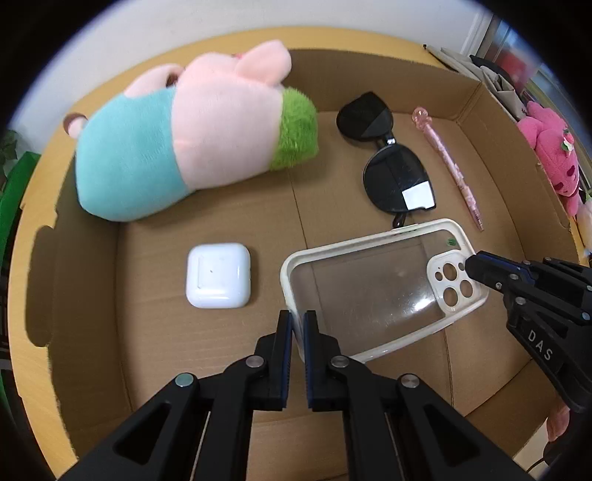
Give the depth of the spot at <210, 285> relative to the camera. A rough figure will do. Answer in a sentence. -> It's roughly 138 mm from the lens.
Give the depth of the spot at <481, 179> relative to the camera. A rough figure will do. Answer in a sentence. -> It's roughly 197 mm from the lens.
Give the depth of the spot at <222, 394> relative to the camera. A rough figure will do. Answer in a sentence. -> It's roughly 57 mm from the lens.
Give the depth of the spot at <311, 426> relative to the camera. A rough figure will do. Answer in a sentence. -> It's roughly 128 mm from the lens.
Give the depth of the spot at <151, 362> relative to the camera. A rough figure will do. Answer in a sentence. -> It's roughly 136 mm from the lens.
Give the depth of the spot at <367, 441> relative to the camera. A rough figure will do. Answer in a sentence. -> It's roughly 40 mm from the lens.
